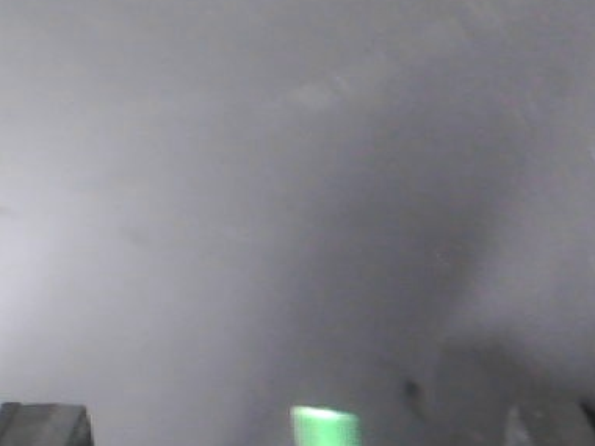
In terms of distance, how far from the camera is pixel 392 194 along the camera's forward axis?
207mm

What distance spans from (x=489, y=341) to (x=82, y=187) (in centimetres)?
12.4

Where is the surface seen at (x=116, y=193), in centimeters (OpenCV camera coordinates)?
(-5.3, -0.9, 22.7)

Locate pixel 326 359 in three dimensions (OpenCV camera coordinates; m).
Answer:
(0.007, 0.035, 0.198)

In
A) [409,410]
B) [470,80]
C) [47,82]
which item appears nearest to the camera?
[409,410]

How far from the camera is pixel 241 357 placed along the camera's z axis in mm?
203

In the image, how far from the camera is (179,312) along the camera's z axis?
0.21m

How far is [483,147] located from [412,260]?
35 mm

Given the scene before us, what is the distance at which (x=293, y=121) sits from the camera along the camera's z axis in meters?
0.22

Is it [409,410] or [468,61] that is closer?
[409,410]

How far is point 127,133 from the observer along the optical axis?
0.23 metres

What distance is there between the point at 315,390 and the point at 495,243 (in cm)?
5.9

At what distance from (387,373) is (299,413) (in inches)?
0.97

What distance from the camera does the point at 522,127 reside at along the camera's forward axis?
0.20 meters

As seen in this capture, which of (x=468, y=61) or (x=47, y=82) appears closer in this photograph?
(x=468, y=61)

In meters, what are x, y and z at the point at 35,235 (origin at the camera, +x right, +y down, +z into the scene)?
(-0.077, 0.004, 0.229)

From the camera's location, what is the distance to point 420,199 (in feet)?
0.67

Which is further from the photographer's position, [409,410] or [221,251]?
[221,251]

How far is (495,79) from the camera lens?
8.23 inches

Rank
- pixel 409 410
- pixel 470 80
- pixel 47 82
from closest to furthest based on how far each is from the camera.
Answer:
pixel 409 410 < pixel 470 80 < pixel 47 82

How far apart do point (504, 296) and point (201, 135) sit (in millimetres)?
96

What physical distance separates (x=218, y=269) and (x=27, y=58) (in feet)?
0.32

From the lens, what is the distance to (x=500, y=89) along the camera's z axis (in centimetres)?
20.8
